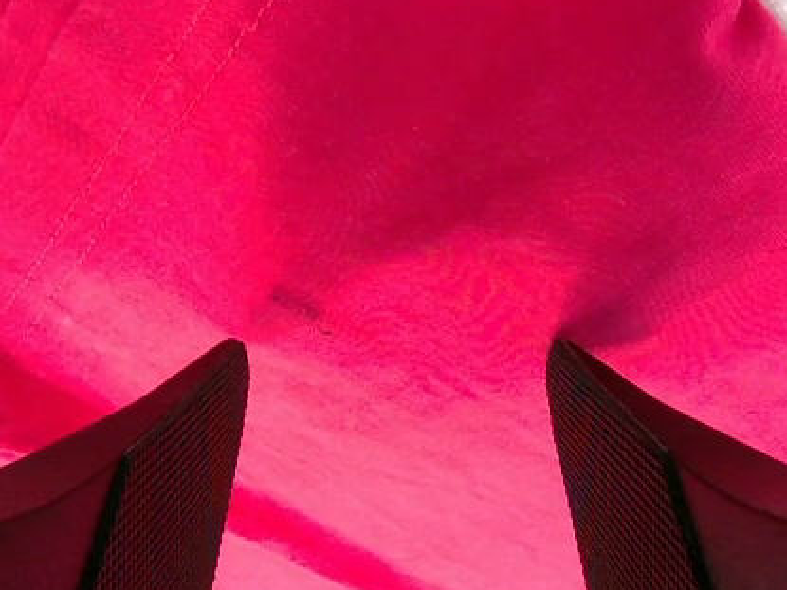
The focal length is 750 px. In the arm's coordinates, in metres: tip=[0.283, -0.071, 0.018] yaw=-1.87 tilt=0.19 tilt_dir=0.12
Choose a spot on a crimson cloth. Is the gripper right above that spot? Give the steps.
Crimson cloth: at (391, 97)
Spot straight below the gripper: (396, 342)
Error right in the image ≈ -0.001 m
Error up in the image ≈ 0.056 m
Image right, in the arm's axes = (cos(yaw), sin(yaw)) = (cos(-1.87), sin(-1.87)) = (-0.295, -0.956)
Image up, in the arm's axes = (-sin(yaw), cos(yaw)) = (0.956, -0.295)
Move = error right × image right + error up × image up = -0.001 × (-0.295, -0.956) + 0.056 × (0.956, -0.295) = (0.054, -0.016) m
Goal = tip + move = (0.283, -0.071) + (0.054, -0.016) = (0.337, -0.087) m
Distance to move = √(0.054² + (-0.016)²) = 0.056 m
Lined up (within 0.02 m)? 0.056 ≥ 0.02, so no
